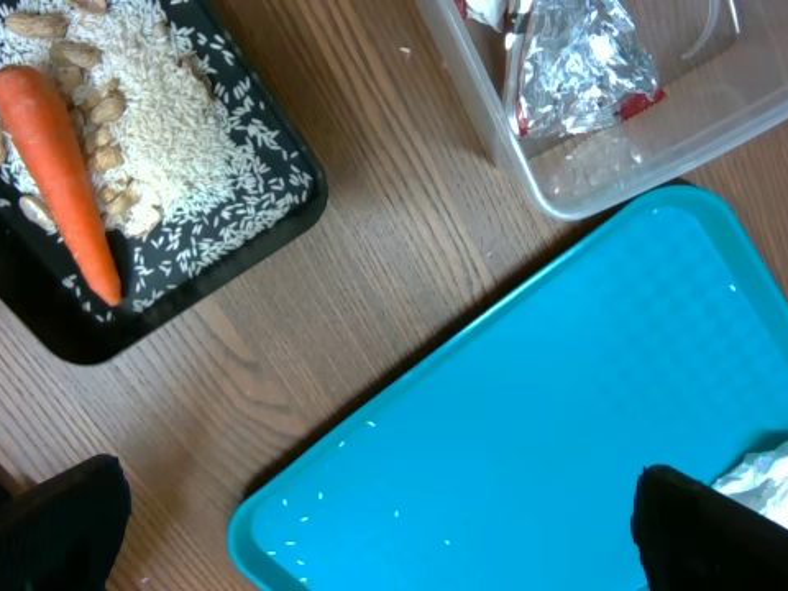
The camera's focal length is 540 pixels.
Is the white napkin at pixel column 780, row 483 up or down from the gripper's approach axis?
down
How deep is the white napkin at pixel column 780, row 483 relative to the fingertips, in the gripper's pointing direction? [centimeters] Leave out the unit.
21
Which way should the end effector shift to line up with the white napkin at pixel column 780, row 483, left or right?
right
